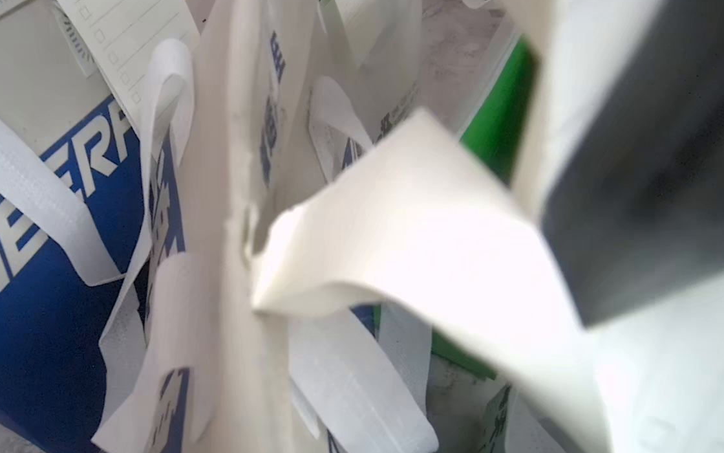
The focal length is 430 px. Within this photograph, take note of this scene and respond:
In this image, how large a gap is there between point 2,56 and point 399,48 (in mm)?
323

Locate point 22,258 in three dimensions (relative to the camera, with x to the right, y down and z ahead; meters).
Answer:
(-0.144, 0.012, 0.156)

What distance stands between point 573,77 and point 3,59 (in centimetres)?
19.5

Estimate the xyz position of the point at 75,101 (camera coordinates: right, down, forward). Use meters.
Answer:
(-0.131, -0.054, 0.179)

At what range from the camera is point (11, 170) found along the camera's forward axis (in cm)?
14.1

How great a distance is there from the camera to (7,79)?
0.150 m

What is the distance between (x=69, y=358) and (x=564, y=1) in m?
0.228

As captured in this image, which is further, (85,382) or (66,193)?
(85,382)

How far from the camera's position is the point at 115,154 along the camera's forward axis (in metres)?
0.199

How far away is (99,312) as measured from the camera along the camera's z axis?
0.199 m

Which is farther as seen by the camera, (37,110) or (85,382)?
(85,382)

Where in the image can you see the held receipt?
(414, 233)

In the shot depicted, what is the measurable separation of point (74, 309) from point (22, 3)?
126 mm

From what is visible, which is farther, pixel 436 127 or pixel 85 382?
pixel 85 382

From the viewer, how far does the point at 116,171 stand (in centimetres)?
20.1

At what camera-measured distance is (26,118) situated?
15.8 cm

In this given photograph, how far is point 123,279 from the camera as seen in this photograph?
0.676 ft

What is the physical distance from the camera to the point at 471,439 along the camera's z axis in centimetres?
30.8
